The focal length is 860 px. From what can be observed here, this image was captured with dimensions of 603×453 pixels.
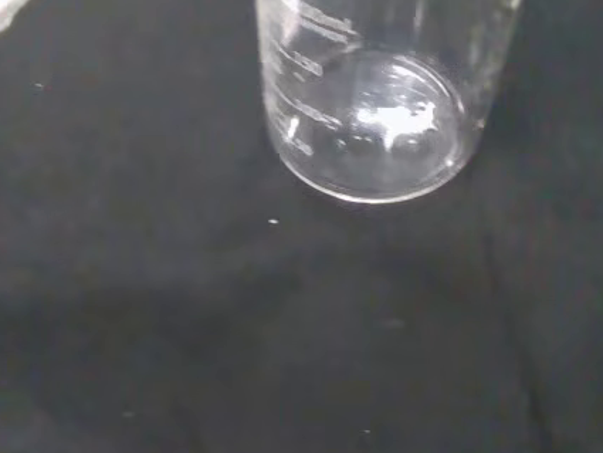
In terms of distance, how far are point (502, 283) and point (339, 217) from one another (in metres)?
0.048

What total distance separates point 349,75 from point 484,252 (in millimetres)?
66

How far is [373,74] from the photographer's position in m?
0.206

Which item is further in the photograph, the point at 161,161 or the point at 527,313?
the point at 161,161

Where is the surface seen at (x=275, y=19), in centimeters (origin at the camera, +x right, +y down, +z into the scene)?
(-0.6, -4.9, 20.8)

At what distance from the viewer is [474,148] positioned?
0.823 ft

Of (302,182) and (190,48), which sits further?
(190,48)

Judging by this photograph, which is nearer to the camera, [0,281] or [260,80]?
[0,281]

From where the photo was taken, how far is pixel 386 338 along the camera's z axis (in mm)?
225

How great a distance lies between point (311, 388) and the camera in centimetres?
21.8

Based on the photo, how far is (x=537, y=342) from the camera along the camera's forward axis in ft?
0.736

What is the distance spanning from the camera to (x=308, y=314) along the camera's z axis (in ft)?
0.751

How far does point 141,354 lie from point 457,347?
0.269 ft

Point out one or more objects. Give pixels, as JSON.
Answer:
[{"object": "beaker", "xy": [380, 70]}]

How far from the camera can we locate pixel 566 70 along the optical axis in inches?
10.66

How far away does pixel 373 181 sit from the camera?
24.0 centimetres

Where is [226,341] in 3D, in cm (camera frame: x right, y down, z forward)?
(-2.0, 3.0, 22.5)

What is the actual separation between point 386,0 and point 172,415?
0.111m
